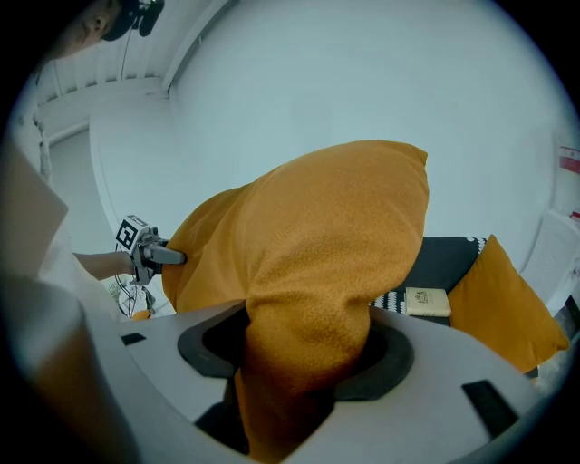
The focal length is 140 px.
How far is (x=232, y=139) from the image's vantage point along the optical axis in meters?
0.85

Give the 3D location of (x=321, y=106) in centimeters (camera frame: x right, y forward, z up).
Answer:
(14.9, 53.2, 61.7)

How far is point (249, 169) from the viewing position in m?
0.86

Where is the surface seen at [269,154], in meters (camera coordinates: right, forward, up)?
(-0.131, 0.764, 0.464)

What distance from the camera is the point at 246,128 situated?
77.2cm

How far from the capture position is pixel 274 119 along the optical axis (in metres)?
0.67

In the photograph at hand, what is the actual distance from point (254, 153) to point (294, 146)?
292 millimetres

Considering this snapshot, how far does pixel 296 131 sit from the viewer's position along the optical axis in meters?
0.65

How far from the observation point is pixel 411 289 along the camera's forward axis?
54.5cm

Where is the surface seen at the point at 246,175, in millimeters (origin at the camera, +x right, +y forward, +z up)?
(-306, 885, 384)

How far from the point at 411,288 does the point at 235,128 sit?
149.5 centimetres

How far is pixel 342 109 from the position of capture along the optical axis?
19.45 inches

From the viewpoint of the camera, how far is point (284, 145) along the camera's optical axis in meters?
0.70

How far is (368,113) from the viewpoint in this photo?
1.471 feet
